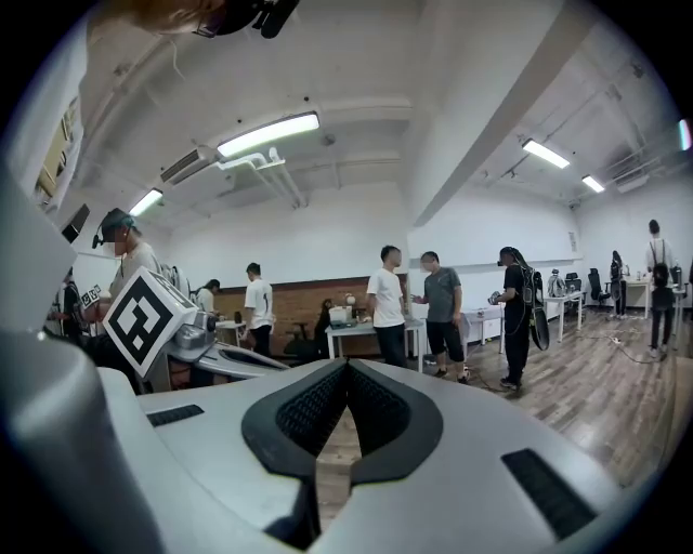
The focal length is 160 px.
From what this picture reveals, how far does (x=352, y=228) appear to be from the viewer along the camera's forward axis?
246.3cm

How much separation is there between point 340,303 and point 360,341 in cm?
70.4

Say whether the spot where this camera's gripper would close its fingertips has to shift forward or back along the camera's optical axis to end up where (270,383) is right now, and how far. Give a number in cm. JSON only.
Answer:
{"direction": "back", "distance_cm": 3.8}

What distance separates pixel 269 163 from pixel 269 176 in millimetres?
320

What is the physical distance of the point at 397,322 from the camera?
5.303 ft

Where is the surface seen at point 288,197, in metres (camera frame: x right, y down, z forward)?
(-0.954, -1.209, 2.220)

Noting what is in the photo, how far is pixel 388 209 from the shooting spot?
8.043ft

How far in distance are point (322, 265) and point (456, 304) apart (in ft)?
6.167

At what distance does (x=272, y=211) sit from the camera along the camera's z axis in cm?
252.0

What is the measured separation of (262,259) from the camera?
2487mm

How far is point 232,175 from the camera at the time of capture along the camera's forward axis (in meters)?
1.551

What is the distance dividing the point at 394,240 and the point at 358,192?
39.42 inches

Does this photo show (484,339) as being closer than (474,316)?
No

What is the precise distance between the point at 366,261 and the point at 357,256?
0.482 ft

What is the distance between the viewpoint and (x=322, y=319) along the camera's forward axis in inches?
79.76

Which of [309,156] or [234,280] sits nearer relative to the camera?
[309,156]

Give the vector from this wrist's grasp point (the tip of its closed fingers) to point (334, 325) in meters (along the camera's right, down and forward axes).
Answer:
(-0.205, 0.522, 1.791)

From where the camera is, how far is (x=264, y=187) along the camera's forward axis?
7.447ft

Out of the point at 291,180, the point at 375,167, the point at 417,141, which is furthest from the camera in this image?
the point at 375,167

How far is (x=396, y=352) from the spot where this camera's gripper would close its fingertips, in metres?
1.662

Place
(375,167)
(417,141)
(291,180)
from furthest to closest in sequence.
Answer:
(375,167) > (291,180) > (417,141)

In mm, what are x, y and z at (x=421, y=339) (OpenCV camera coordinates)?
(849, 752, 1816)

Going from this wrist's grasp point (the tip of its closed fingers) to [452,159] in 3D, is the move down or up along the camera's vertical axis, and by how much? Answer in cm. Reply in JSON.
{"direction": "up", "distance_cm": 100.3}

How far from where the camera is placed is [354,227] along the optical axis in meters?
2.462

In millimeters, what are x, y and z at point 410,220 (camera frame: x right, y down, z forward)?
(889, -860, 2288)

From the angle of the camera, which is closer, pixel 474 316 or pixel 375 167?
pixel 474 316

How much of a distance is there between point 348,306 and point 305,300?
2.374ft
